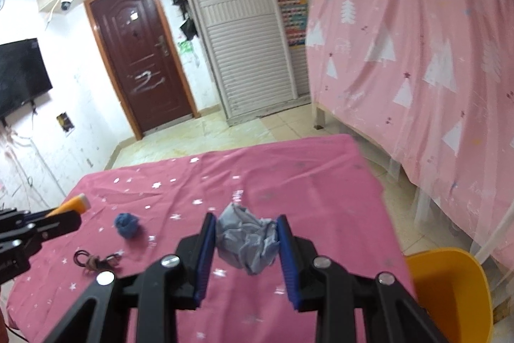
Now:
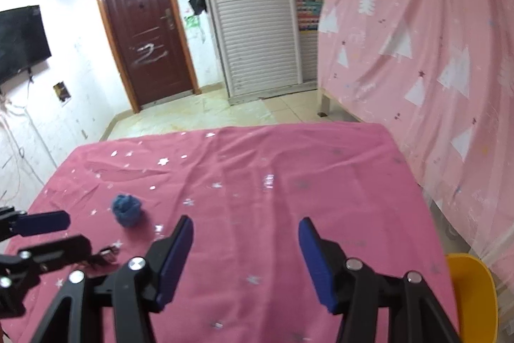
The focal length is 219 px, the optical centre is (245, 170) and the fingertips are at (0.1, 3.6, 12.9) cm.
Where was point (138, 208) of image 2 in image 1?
[136, 223]
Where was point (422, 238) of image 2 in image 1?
[377, 237]
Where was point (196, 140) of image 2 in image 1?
[183, 165]
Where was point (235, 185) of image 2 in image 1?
[213, 200]
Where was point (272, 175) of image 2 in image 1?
[241, 191]
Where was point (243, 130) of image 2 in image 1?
[223, 153]
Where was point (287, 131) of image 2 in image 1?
[259, 151]
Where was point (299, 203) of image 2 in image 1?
[263, 212]
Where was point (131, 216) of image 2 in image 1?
[130, 229]
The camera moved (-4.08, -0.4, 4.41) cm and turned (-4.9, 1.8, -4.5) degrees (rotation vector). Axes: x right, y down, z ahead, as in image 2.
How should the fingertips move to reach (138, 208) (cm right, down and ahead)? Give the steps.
In image 1: (136, 223)
Lens distortion: too large to triangulate
Depth by eye: about 19.3 cm
Right of the camera: about -10.4 cm
Down from the camera: about 3.7 cm
Offset = (right, down, depth) - fingertips = (-10.4, 3.7, 19.3) - (0.1, 3.6, 12.9) = (-10.5, 0.1, 6.4) cm
Would the fingertips close on that exact spot? no
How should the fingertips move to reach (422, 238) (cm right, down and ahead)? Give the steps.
In image 1: (377, 237)
Lens distortion: too large to triangulate
Depth by eye: about 13.6 cm
Right of the camera: about 15.2 cm
Down from the camera: about 5.9 cm
Offset = (right, down, depth) - fingertips = (15.2, 5.9, 13.6) - (0.1, 3.6, 12.9) = (15.1, 2.3, 0.7) cm
Would the fingertips close on that exact spot? no
